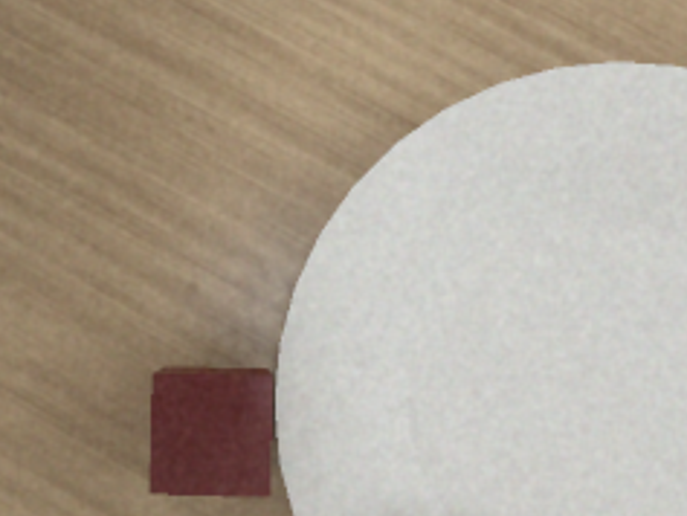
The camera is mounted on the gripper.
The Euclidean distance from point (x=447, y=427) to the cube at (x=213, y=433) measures 3.9 inches.
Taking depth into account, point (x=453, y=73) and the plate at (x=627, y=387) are 5.6 inches apart.
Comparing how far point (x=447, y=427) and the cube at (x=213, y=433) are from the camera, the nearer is the cube at (x=213, y=433).
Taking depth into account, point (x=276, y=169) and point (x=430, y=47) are 3.1 inches apart.
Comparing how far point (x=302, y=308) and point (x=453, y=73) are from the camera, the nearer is point (x=302, y=308).
